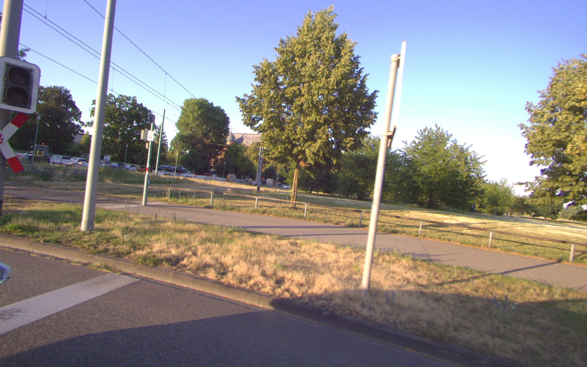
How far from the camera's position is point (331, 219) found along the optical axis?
13.3m

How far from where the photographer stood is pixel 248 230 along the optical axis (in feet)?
28.7

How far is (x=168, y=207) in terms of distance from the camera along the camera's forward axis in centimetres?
1250

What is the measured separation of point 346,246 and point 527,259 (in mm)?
6042

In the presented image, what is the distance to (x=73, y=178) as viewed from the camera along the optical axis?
19.3 metres

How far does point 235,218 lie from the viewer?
1090 cm

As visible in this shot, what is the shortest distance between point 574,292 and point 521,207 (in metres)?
89.7

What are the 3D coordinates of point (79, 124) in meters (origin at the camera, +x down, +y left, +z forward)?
(-17.17, 56.74, 79.53)

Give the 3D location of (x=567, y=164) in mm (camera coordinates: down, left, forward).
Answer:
(-1063, -11148, 12349)

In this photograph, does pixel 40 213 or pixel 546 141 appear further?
pixel 546 141

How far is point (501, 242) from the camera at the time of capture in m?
12.4

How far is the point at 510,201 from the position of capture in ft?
214

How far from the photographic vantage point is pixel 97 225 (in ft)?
22.3

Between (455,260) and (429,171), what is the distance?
2939 cm

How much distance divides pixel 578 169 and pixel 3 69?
39.3 m

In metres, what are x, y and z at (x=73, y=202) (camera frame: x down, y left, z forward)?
(0.38, 8.04, 10.96)

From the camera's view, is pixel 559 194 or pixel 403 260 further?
pixel 559 194

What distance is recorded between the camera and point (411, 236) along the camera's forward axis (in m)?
11.3

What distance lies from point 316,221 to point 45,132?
79700mm

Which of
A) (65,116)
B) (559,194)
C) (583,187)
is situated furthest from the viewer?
(65,116)

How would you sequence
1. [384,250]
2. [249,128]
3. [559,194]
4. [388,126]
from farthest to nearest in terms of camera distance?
1. [249,128]
2. [559,194]
3. [384,250]
4. [388,126]

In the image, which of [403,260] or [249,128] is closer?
[403,260]

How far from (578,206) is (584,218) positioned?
232cm
